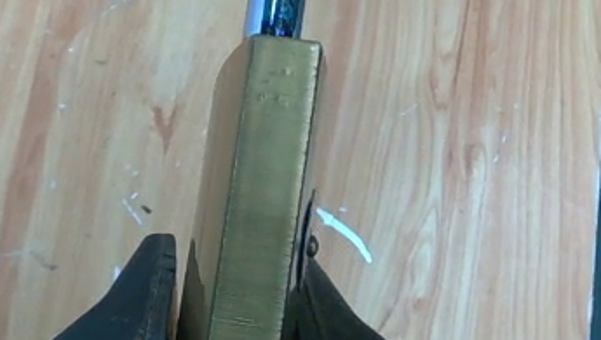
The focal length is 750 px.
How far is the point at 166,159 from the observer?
35.5cm

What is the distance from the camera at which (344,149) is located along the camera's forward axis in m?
0.354

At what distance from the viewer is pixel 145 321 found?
0.303ft

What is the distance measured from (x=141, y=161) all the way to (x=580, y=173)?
202mm

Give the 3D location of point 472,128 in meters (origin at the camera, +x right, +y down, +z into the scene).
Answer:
(0.079, -0.019, 0.356)

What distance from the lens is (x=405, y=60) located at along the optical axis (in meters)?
0.364

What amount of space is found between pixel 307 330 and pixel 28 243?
27.9 centimetres

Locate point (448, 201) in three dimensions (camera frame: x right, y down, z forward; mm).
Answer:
(66, 14, 348)

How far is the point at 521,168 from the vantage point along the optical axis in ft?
1.152

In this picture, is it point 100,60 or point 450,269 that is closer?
point 450,269

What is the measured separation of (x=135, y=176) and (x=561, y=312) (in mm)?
202

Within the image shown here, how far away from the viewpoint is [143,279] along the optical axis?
0.351ft

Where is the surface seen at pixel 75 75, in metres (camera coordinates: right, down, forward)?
(-0.112, -0.046, 0.365)

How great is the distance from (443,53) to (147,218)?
161mm

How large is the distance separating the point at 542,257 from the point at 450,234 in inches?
1.62

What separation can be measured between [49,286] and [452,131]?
0.200 metres

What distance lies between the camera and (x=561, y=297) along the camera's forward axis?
338mm

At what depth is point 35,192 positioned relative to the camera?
0.352 meters

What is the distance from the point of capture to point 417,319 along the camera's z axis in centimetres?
33.6
